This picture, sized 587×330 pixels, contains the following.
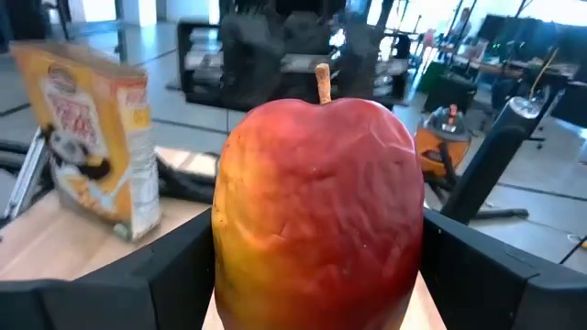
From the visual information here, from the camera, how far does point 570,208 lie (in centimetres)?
265.3

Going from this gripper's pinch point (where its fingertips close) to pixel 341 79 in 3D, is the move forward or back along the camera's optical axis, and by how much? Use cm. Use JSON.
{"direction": "forward", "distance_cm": 11.4}

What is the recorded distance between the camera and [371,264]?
7.7 cm

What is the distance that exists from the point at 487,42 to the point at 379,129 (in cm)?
497.8

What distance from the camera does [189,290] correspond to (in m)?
0.074

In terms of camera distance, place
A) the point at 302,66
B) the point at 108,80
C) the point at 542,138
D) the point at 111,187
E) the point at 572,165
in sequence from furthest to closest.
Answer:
1. the point at 542,138
2. the point at 572,165
3. the point at 111,187
4. the point at 108,80
5. the point at 302,66

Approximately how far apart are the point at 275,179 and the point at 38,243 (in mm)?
524

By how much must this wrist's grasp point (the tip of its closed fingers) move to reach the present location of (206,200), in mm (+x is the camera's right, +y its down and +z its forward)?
(-174, 45, 456)

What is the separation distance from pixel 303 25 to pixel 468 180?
138.5cm

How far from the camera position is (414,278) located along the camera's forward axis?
86 millimetres

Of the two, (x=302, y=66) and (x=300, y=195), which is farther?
(x=302, y=66)

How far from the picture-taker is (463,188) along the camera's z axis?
1372 millimetres

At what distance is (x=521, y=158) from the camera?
3504mm

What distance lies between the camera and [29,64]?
364 millimetres

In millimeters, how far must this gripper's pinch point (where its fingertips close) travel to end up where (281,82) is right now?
151

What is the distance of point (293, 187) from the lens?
7.4cm

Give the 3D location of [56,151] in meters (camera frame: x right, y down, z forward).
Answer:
(-0.353, -0.023, 0.438)

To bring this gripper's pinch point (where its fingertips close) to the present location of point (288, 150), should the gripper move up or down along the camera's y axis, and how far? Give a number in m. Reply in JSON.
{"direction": "up", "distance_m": 0.023}

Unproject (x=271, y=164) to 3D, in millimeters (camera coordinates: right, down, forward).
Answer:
(-5, -1, 76)

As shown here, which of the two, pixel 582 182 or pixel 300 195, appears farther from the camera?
pixel 582 182

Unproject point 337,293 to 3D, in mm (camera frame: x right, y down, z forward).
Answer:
(12, 32, 75)

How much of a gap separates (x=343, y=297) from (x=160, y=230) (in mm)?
484

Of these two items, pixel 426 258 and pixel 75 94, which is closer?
pixel 426 258

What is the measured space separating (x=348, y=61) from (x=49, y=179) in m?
0.572

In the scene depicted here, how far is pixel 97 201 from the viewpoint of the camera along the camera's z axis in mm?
447

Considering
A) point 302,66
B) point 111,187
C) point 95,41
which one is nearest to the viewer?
point 302,66

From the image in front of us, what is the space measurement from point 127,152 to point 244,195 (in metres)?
0.368
